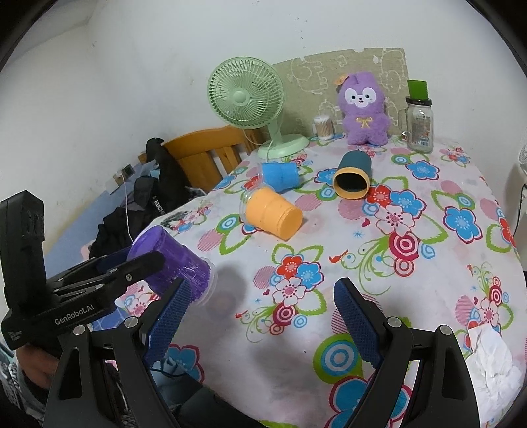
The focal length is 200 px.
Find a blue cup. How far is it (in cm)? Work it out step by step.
Pixel: (282, 177)
Opposite edges: (262, 178), (299, 176)
Size in pixels = √((299 − 262)² + (178 − 176)²) = 37 px
Physical size ≈ 7.3 cm
Depth = focal length × physical size ÷ size in pixels = 200 × 7.3 ÷ 37 = 39.5 cm
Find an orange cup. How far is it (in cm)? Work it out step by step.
Pixel: (262, 208)
Opposite edges: (262, 230), (279, 194)
Size in pixels = √((279 − 262)² + (230 − 194)²) = 40 px
Physical size ≈ 6.0 cm
Depth = focal length × physical size ÷ size in pixels = 200 × 6.0 ÷ 40 = 30.0 cm
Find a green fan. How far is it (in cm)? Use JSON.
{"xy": [246, 88], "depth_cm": 42.5}
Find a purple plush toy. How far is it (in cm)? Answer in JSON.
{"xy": [366, 122], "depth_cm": 43.6}
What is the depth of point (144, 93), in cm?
78.8
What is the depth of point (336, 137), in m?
0.582
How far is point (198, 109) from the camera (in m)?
0.767
